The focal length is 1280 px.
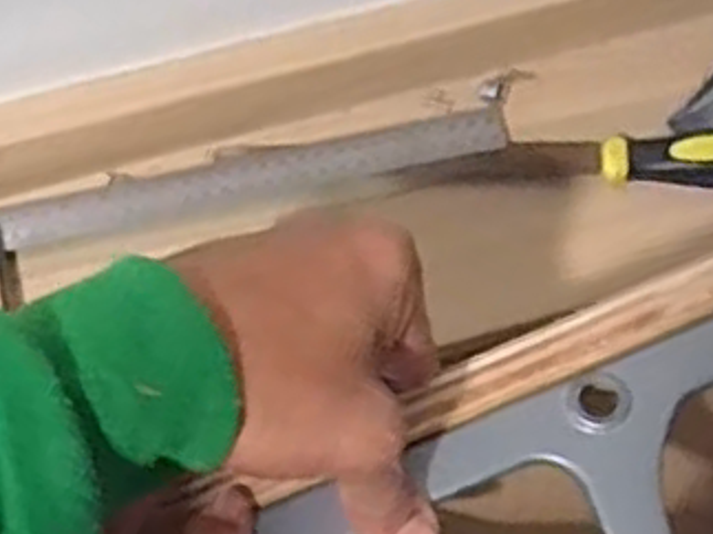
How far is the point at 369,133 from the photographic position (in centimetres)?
68.9

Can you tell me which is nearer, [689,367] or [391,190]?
[689,367]

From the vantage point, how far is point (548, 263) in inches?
25.69

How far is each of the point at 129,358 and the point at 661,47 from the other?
1.466 feet

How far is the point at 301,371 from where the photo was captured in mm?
348

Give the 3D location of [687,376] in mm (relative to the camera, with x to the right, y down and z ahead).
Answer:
(114, 38, 436)

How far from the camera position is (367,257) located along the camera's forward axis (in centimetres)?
37.7

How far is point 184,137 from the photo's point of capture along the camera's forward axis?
667 millimetres

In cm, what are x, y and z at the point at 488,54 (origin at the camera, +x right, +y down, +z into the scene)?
(7.1, -11.2, 68.7)

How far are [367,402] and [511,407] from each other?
0.305 ft

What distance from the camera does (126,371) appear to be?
1.079 feet

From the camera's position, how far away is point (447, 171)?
2.212 ft

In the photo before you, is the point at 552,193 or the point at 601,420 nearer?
the point at 601,420

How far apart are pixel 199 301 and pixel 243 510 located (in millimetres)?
98

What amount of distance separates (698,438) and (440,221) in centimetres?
17.4

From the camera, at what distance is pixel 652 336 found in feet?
1.459

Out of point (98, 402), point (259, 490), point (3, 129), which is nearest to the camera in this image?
point (98, 402)

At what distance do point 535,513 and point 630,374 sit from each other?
0.102 meters

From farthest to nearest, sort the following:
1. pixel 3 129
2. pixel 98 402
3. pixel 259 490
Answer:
pixel 3 129
pixel 259 490
pixel 98 402

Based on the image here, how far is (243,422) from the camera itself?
0.348 m

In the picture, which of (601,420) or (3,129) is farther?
(3,129)

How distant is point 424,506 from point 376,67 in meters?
0.319

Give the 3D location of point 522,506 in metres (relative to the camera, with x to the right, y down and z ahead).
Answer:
(0.068, 0.098, 0.515)
